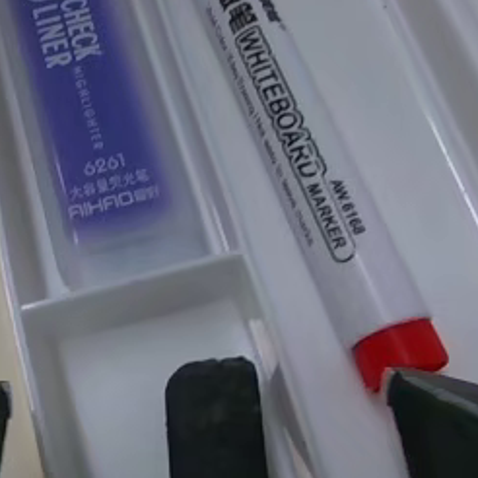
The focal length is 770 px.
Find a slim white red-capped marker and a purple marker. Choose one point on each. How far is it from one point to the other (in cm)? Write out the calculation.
Slim white red-capped marker: at (368, 292), depth ~ 12.1 cm
Purple marker: at (88, 113), depth ~ 13.2 cm
Gap across the image ~ 5.5 cm
Depth gap = 13.2 - 12.1 = 1.1 cm
Distance = sqrt(gap across the image**2 + depth gap**2) = sqrt(5.5**2 + 1.1**2) = 5.6 cm
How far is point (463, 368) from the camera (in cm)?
12.5
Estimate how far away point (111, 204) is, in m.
0.127
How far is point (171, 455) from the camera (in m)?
0.112
